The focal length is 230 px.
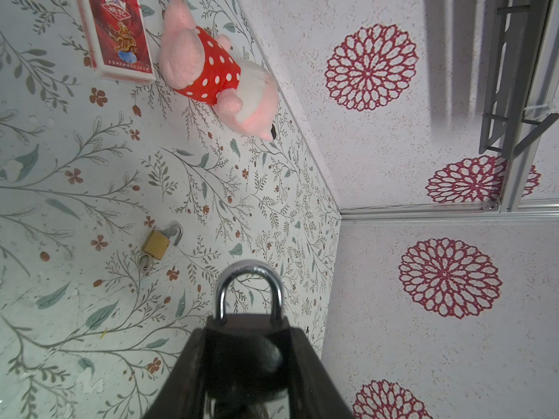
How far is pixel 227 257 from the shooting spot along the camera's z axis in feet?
1.186

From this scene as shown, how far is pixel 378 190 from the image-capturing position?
2.604 feet

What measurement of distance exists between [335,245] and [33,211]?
0.743 m

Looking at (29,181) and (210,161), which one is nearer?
(29,181)

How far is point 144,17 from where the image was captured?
0.843ft

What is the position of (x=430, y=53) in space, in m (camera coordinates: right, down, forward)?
(0.272, -0.268, 0.471)

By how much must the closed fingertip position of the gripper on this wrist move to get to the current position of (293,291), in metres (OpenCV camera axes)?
(0.042, 0.125, 0.451)

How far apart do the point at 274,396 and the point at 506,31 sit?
48.0 centimetres

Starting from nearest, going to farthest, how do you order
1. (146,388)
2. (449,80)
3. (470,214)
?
(146,388) < (449,80) < (470,214)

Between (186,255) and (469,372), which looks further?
(469,372)

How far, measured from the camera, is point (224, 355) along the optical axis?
8.0 centimetres

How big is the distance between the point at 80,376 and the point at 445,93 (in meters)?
0.706

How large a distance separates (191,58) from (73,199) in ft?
0.563

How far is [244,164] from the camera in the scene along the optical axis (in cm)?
40.8

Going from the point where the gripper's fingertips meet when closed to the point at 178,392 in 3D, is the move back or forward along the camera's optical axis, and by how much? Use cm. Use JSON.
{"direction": "back", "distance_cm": 3.4}

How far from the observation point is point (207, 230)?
0.328 metres

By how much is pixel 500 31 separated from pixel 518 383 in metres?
0.605

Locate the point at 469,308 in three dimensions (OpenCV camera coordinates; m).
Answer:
(0.451, 0.224, 0.638)

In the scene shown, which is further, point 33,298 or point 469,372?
point 469,372

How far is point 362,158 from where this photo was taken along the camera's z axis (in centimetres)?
70.9

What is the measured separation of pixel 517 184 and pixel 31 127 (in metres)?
0.860

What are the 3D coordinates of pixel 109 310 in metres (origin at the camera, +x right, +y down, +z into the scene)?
(-0.170, 0.095, 0.214)

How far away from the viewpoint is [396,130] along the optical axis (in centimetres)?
61.2

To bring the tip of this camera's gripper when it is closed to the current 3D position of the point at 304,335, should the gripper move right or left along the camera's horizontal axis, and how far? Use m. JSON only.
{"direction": "right", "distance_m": 0.022}

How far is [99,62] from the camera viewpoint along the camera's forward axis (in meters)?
0.199

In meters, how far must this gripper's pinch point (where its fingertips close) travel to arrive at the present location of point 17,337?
0.204

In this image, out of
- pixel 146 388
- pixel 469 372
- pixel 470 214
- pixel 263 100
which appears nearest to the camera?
pixel 146 388
